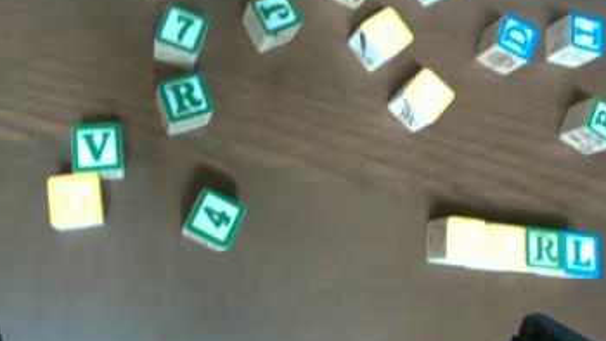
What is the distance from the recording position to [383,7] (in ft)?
1.479

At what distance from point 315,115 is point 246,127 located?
0.175ft

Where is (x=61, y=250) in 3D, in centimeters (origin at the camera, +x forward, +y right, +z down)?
(35.2, -15.6, 5.1)

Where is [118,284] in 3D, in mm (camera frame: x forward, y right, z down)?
(358, -120, 74)

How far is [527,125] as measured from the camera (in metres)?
0.467

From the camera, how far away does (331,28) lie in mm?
435

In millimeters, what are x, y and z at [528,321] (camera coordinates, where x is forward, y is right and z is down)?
(94, 36, 24)

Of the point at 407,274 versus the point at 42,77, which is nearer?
the point at 42,77

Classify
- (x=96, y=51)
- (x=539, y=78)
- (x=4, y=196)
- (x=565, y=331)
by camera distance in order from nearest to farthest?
(x=565, y=331) < (x=4, y=196) < (x=96, y=51) < (x=539, y=78)

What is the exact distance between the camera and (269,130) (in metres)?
0.405

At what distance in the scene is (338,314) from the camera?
1.298 ft

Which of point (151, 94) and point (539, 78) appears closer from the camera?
point (151, 94)

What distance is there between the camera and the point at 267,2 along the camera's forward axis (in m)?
0.391

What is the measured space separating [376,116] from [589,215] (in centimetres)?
19.1

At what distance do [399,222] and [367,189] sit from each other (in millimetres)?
33

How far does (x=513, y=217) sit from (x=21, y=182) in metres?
0.357

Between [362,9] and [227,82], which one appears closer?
[227,82]

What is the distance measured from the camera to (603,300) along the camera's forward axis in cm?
45.6

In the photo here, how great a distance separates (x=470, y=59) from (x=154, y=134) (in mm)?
259

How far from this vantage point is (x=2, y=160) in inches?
13.81

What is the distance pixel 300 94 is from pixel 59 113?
17.1 cm

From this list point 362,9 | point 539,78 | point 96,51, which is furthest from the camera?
point 539,78

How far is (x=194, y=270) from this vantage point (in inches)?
14.69
